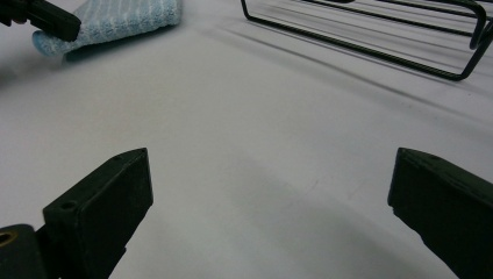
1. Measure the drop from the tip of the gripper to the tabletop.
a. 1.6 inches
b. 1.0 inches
a
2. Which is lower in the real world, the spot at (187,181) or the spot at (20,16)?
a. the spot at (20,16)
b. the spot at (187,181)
b
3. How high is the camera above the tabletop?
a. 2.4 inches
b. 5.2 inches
b
